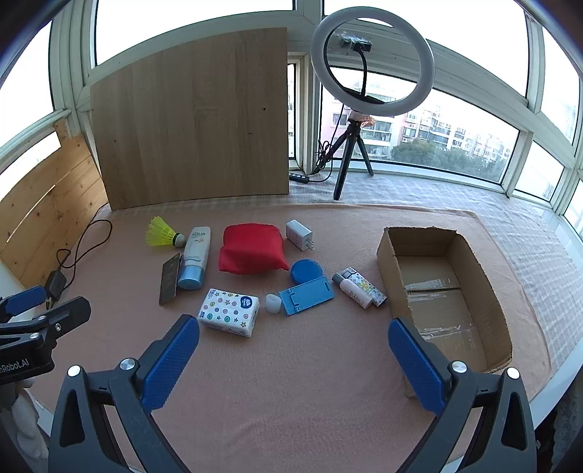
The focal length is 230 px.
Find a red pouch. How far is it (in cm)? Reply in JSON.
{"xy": [251, 248], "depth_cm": 33.1}
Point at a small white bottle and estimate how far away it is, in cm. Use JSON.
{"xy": [349, 288], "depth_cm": 32.3}
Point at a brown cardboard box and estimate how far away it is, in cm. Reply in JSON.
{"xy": [438, 286], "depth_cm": 32.8}
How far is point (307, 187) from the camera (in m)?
0.552
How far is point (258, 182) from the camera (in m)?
0.509
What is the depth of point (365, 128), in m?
0.564
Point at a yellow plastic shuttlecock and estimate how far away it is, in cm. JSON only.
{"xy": [159, 234], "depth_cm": 37.9}
